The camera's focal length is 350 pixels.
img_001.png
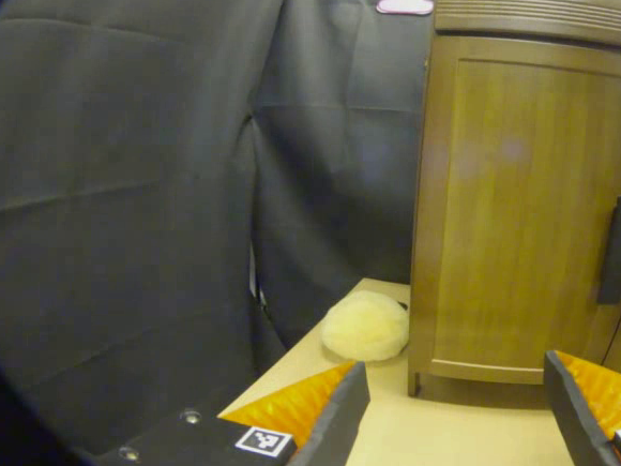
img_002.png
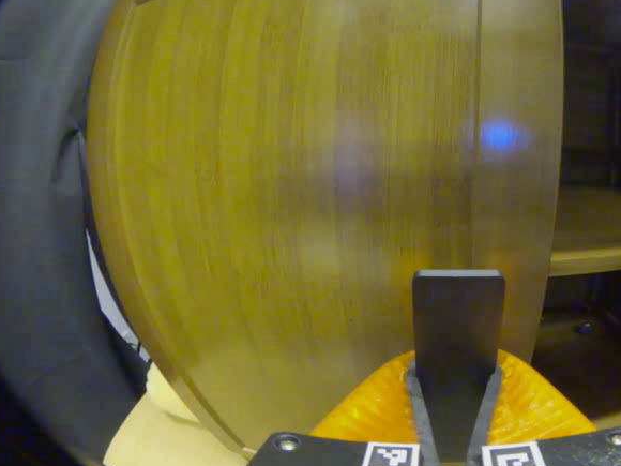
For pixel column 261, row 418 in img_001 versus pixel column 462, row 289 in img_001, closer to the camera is pixel column 261, row 418 in img_001.
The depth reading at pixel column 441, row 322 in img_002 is 9.1 centimeters.
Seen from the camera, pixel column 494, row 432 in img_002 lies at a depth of 6.5 centimeters.
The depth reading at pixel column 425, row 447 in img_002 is 6.7 centimeters.
